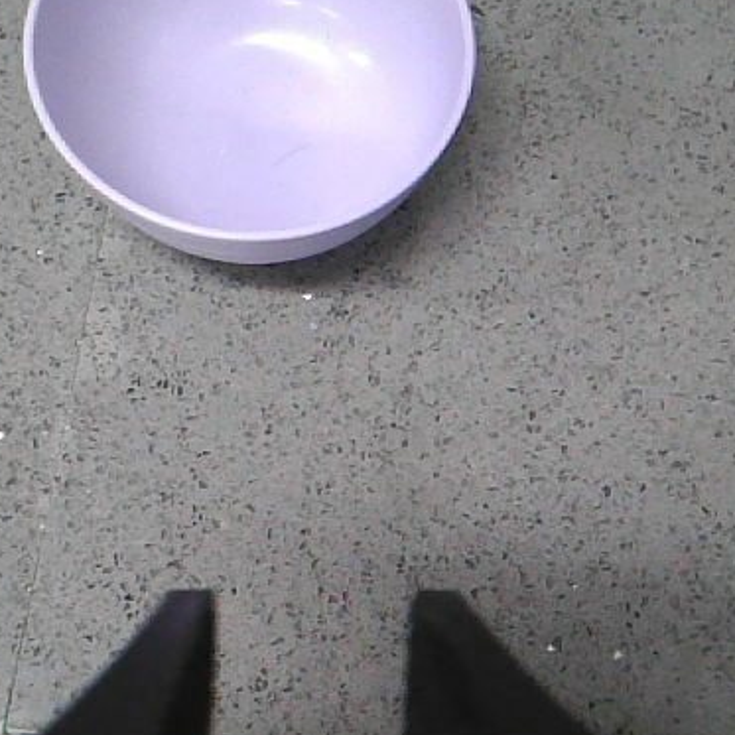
how far left-right is the bowl relative to the hand
I need it in cm.
1.8 cm left
how far is the bowl in front of gripper along the direction its pointing
I need it in cm.
approx. 25.3 cm
How big a vertical shift, in the end effector's frame, aims the gripper at the bowl, in cm?
4.6 cm up
